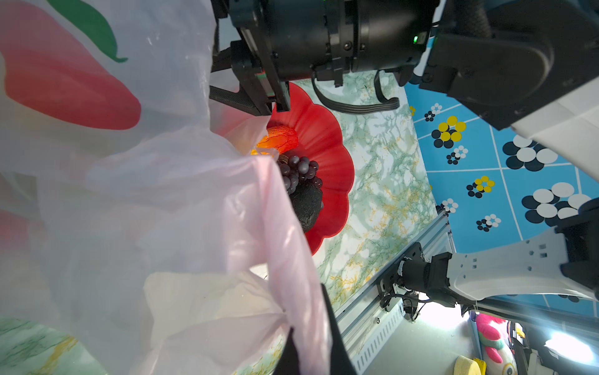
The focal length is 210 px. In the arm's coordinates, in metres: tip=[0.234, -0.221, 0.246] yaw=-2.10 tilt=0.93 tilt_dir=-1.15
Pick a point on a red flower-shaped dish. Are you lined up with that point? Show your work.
Red flower-shaped dish: pixel (313, 121)
Going straight down, the gripper lands at: (199, 254)
Error right in the picture ≈ 0.153 m
Error up in the picture ≈ 0.204 m
Picture right, in the arm's axes = (cos(yaw), sin(yaw)) = (cos(-2.10), sin(-2.10)) = (-0.505, -0.863)
Picture up, in the arm's axes = (-sin(yaw), cos(yaw)) = (0.863, -0.505)
Move = error right * picture right + error up * picture up = 0.153 * (-0.505, -0.863) + 0.204 * (0.863, -0.505) = (0.099, -0.235) m
New position = tip + move = (0.234, -0.221) + (0.099, -0.235) = (0.333, -0.456) m
Distance to move = sqrt(0.099^2 + (-0.235)^2) = 0.255 m
Lined up (within 0.02 m)? 0.255 >= 0.02, so no
